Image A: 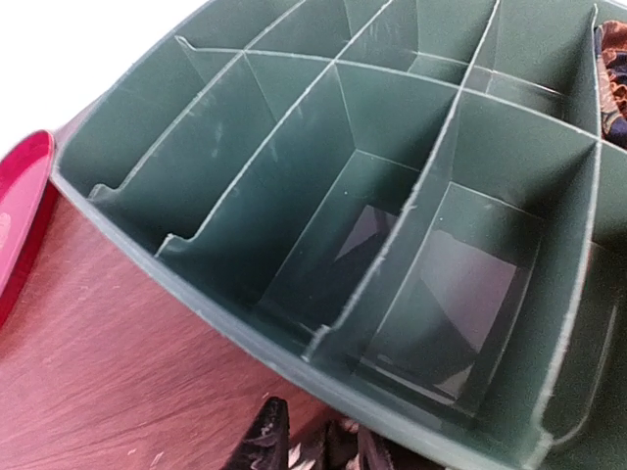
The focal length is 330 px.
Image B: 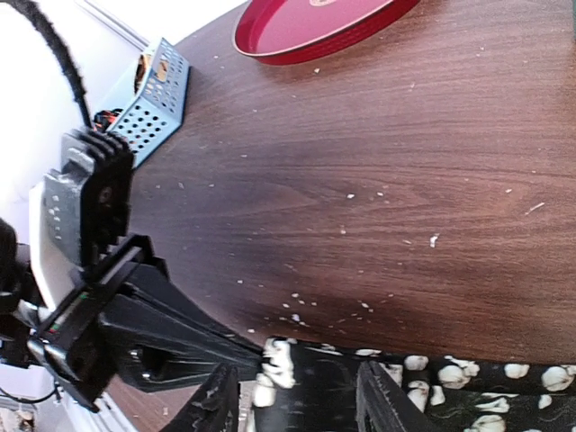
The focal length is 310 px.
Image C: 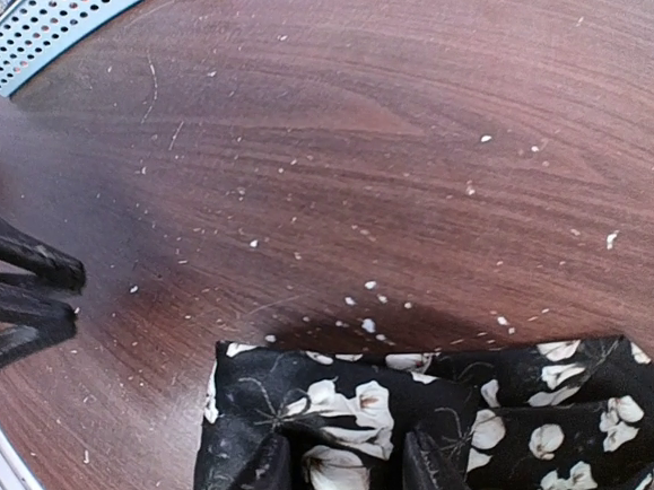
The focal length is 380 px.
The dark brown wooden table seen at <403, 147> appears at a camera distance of 0.158 m.
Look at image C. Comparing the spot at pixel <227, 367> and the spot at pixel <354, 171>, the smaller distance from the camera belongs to the spot at pixel <227, 367>.
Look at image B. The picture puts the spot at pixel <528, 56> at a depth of 0.158 m.
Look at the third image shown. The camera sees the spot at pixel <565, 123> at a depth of 0.139 m.
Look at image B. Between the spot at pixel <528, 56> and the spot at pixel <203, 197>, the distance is 0.323 m.
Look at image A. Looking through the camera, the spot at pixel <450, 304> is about 0.143 m away.
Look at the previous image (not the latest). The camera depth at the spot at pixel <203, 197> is 0.310 m.
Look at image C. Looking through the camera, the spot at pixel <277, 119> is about 0.182 m away.
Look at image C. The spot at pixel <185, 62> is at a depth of 0.221 m.
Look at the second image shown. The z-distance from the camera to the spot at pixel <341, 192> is 0.215 m.
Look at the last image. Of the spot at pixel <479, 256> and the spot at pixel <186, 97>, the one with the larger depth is the spot at pixel <186, 97>.
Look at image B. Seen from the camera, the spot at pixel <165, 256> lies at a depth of 0.315 m.
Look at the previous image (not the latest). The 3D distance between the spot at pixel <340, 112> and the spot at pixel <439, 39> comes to 0.112 m.
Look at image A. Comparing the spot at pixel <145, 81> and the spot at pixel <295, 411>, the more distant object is the spot at pixel <145, 81>.
